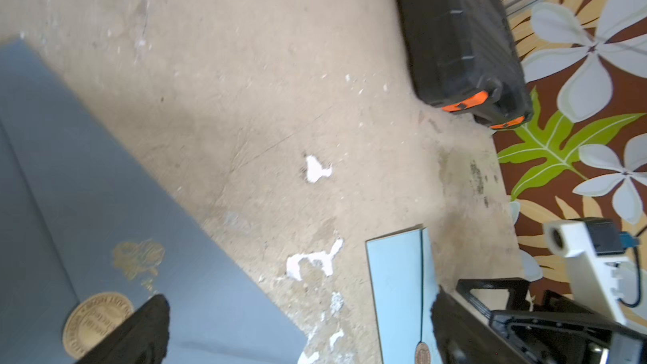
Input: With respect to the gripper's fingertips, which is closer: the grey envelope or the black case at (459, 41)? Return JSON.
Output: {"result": "grey envelope"}
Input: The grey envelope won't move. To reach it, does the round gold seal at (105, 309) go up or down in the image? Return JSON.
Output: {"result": "up"}
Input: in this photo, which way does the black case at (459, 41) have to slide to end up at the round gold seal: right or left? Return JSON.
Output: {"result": "left"}
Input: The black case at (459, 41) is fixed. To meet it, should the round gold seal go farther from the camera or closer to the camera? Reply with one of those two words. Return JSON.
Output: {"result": "farther"}
